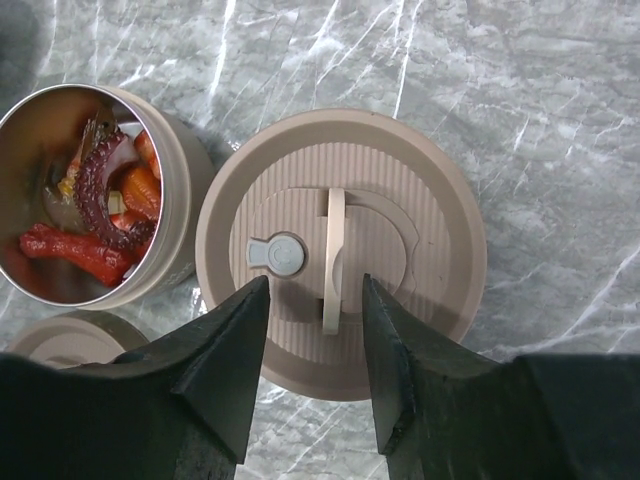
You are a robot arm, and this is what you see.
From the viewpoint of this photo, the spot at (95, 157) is 20.0 centimeters away.
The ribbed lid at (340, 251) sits 14.6 centimeters from the camera.
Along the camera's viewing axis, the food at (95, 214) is 19.9 centimeters out.
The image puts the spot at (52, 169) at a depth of 22.7 centimeters.
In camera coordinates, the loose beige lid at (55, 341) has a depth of 24.2 centimeters.
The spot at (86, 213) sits 19.8 centimeters from the camera.
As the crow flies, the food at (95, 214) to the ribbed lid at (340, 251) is 13.5 centimeters.
